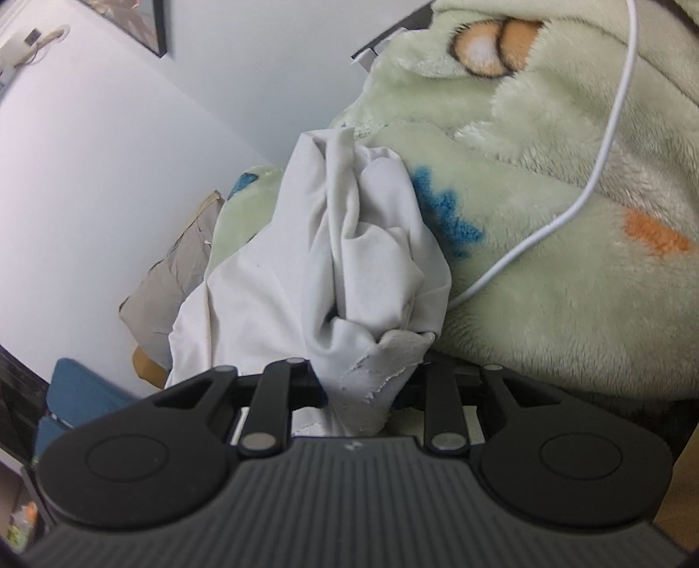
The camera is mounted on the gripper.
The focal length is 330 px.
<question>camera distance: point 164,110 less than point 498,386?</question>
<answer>no</answer>
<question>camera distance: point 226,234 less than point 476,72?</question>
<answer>no</answer>
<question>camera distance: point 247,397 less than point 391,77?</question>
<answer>yes</answer>
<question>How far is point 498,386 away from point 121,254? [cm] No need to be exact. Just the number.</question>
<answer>144</answer>
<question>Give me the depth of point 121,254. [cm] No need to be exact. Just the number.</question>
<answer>110</answer>
